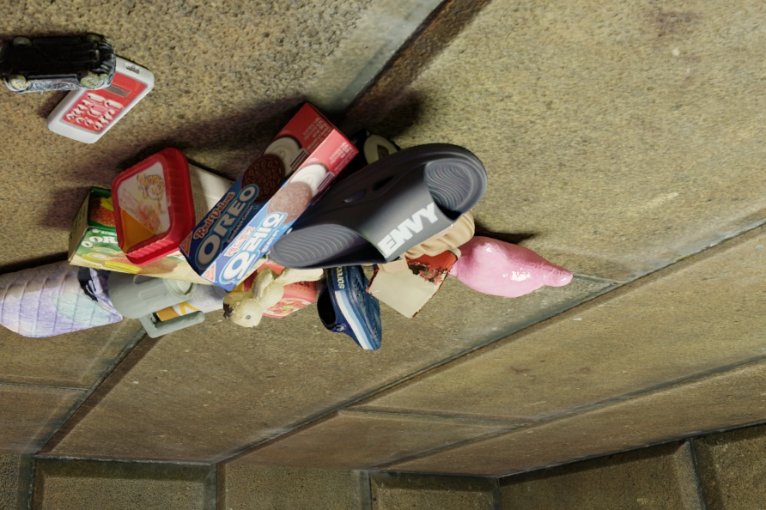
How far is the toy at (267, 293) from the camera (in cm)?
111.6
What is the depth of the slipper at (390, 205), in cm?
82.9
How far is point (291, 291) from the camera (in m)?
1.202
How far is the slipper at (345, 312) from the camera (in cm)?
122.4
